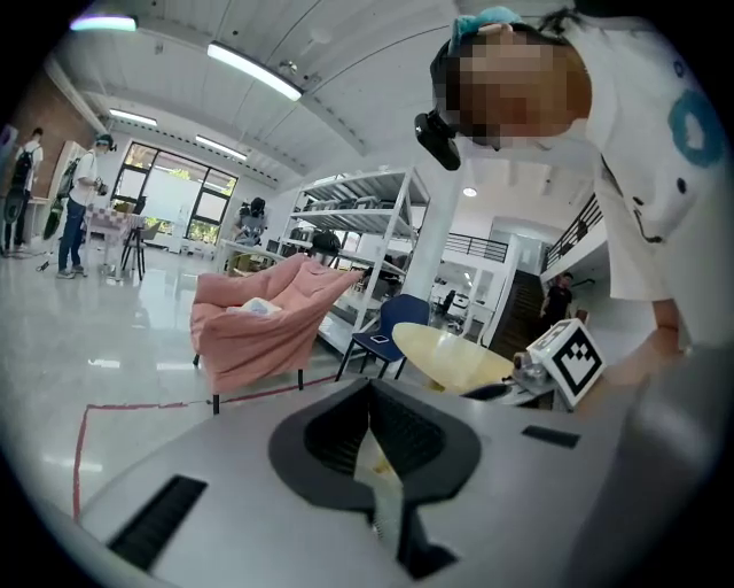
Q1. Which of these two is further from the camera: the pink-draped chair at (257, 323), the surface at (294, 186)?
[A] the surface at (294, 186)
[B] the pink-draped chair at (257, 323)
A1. A

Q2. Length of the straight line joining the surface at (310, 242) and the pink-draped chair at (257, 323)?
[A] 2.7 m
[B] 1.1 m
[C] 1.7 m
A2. C

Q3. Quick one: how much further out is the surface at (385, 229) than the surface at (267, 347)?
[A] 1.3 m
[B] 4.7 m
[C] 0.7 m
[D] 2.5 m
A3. A

